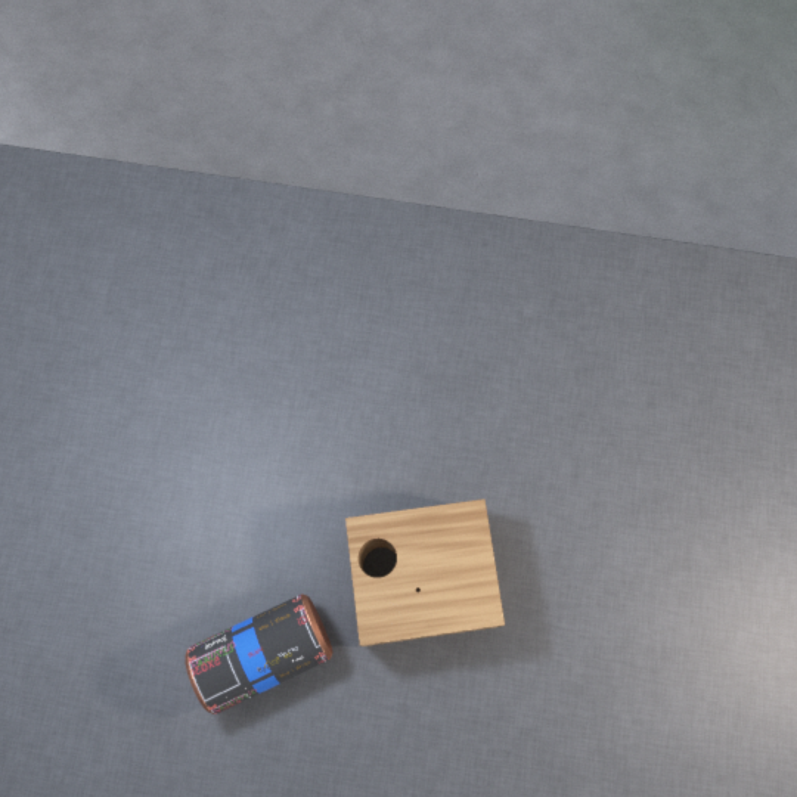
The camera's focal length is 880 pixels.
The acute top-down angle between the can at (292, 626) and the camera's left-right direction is 25°.
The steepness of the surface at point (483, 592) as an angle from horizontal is 0°.
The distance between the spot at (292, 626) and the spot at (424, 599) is 12.1 centimetres.
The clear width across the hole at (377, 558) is 3.6 centimetres.
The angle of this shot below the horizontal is 74°.
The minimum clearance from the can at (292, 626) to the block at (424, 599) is 2.9 centimetres.
